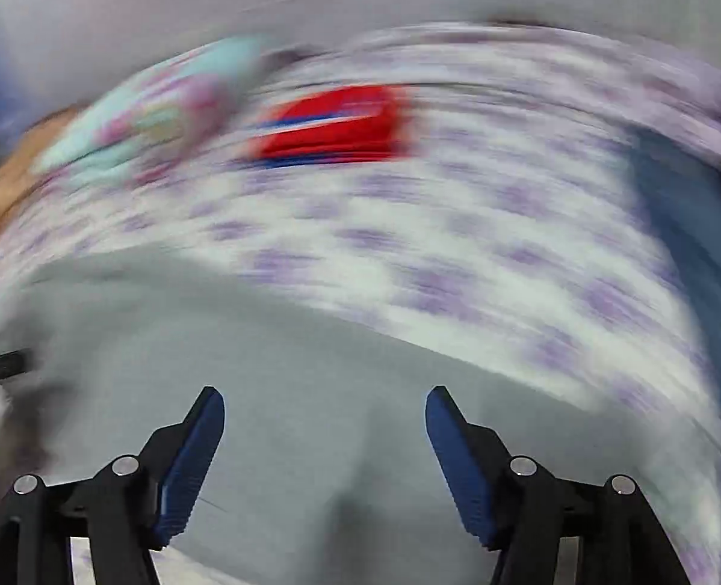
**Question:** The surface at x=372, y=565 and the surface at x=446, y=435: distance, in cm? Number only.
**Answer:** 13.2

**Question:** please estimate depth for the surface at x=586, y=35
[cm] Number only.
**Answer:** 44.2

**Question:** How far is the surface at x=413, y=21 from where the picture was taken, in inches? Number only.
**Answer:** 22.6

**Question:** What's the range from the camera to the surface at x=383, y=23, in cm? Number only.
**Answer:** 59.8

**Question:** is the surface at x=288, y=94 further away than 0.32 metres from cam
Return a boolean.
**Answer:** True

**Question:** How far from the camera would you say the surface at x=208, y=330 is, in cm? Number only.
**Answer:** 28.0

